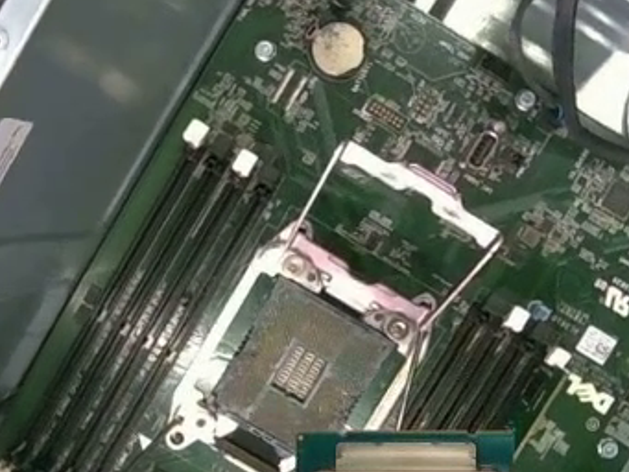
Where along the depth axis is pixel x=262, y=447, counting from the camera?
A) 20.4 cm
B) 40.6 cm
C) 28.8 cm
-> C
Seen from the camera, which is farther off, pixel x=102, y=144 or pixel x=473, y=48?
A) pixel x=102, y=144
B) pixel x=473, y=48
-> B
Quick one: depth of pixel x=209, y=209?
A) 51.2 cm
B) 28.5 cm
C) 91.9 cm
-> B
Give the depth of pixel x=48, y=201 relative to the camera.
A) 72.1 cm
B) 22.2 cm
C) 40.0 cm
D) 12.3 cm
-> B
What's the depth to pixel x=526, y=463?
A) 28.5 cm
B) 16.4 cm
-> A
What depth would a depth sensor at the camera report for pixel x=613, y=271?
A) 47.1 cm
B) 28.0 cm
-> B
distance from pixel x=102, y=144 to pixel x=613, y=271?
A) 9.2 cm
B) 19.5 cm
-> B
